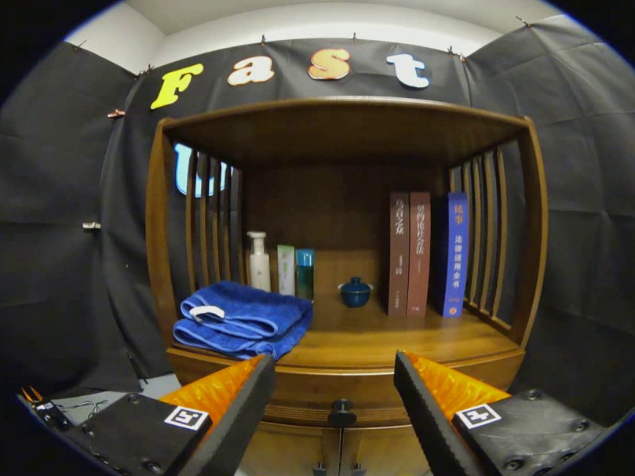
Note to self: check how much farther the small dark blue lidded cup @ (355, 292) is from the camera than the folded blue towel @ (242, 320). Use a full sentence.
The additional distance from the camera to the small dark blue lidded cup @ (355, 292), beyond the folded blue towel @ (242, 320), is 0.170 m.
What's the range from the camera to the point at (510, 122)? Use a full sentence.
The picture puts the point at (510, 122) at a depth of 0.247 m.
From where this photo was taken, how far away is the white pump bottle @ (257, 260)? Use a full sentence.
The white pump bottle @ (257, 260) sits 0.539 m from the camera.
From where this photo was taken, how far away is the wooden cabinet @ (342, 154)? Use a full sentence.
The distance between the lens and the wooden cabinet @ (342, 154) is 0.515 m.
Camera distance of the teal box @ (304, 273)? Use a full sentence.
The camera is separated from the teal box @ (304, 273) by 0.535 m.
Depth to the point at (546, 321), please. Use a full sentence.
The z-distance from the camera to the point at (546, 321) is 0.578 m.
